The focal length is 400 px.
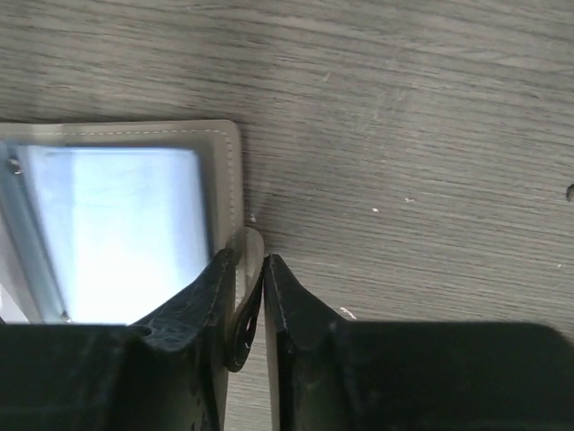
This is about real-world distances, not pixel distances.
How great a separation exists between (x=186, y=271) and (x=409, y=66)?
10.5cm

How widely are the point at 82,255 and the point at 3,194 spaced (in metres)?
0.035

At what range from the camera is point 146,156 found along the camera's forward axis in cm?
13.0

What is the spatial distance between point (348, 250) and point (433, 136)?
0.052 m

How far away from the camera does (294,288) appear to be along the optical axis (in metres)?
0.107

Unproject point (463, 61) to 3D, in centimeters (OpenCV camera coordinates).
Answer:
(5.4, -4.7, 12.5)

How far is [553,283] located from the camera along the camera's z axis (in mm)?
168

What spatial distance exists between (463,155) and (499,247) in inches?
1.73

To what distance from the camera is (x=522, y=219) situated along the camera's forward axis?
153 millimetres

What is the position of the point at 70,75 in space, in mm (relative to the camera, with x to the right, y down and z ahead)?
(-70, -45, 122)

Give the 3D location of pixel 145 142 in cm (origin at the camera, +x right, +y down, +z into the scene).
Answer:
(-4.8, -2.5, 12.9)

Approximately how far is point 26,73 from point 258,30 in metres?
0.076

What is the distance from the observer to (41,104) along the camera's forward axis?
126mm

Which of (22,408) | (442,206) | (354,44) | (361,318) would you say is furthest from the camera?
(361,318)

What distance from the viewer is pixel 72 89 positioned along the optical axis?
0.124 meters

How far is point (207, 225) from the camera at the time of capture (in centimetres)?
14.2

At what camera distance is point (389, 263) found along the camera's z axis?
161 mm

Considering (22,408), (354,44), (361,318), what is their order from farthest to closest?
(361,318)
(354,44)
(22,408)

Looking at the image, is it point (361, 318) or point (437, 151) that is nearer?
point (437, 151)

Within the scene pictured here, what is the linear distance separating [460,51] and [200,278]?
0.103 m

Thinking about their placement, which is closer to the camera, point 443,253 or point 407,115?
point 407,115

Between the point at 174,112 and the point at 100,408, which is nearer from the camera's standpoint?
the point at 100,408

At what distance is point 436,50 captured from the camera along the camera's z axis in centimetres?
12.3
